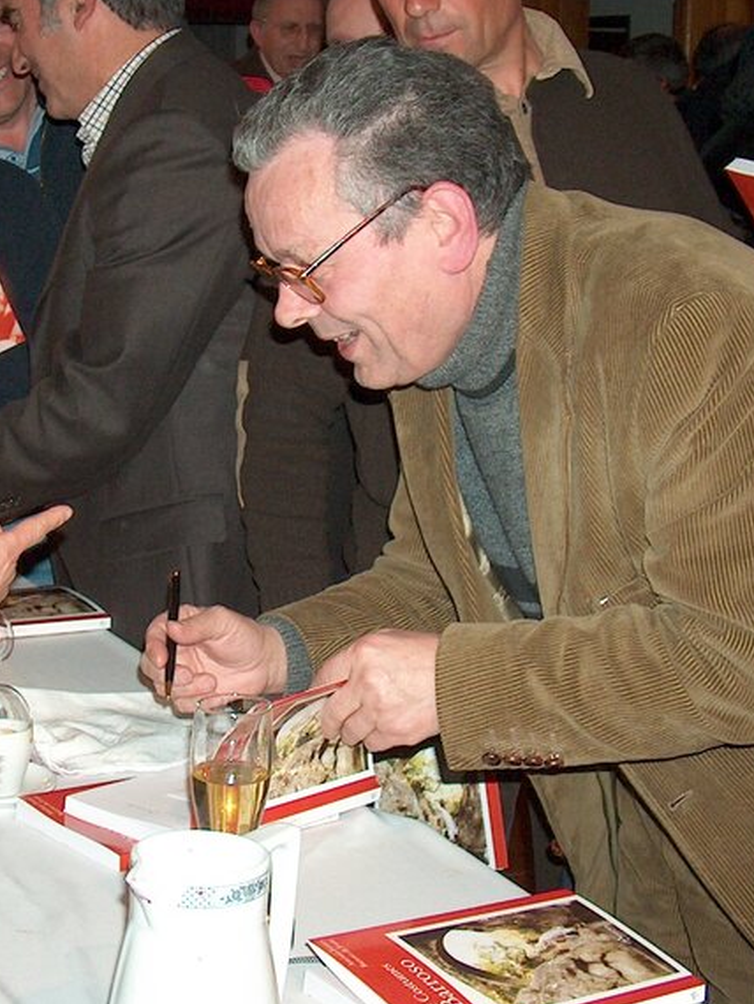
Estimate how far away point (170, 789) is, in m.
1.748
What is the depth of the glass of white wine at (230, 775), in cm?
152.1
